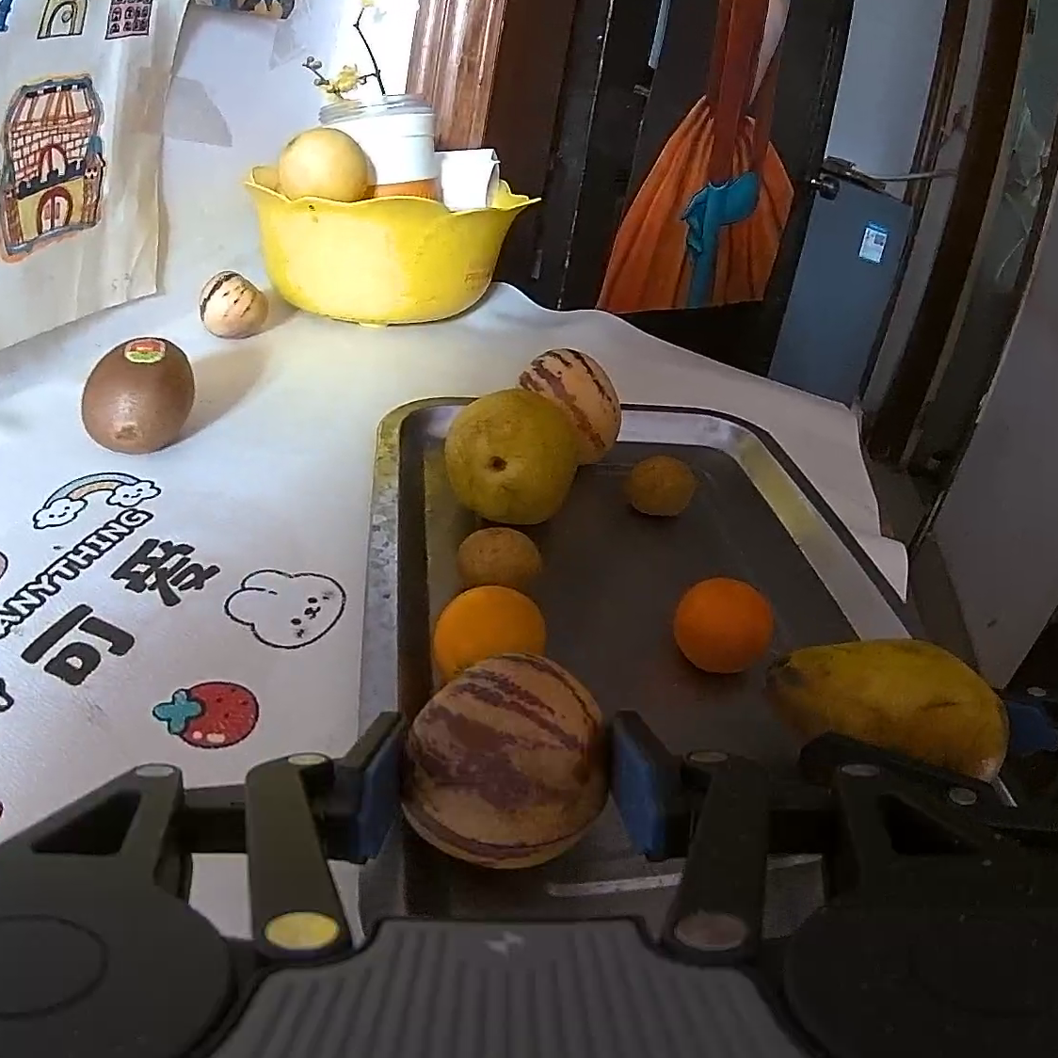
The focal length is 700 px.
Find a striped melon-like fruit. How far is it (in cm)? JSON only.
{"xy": [507, 779], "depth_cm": 13.0}
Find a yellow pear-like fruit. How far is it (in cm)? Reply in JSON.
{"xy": [905, 695], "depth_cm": 15.9}
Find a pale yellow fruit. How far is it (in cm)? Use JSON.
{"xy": [324, 164], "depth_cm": 36.4}
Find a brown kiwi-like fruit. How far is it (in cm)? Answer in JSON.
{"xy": [141, 389], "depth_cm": 27.4}
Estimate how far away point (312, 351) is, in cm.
42.3
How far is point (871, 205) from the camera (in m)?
1.494
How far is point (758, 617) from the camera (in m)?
0.222
